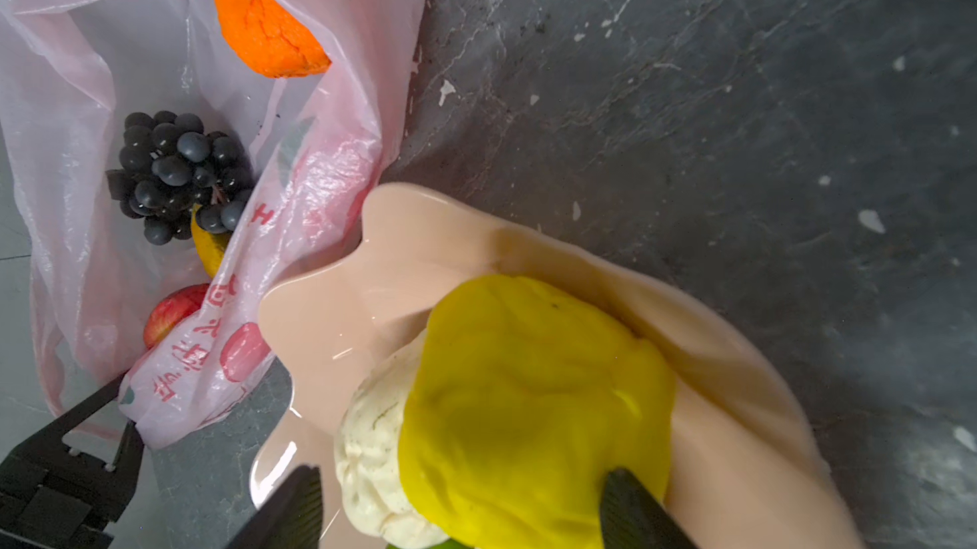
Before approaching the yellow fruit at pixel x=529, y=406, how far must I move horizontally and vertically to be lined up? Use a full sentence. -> To face the yellow fruit at pixel x=529, y=406 head-on, the hand should translate 1.7cm right and 0.4cm up.
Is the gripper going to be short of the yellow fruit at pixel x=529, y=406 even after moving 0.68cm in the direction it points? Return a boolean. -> True
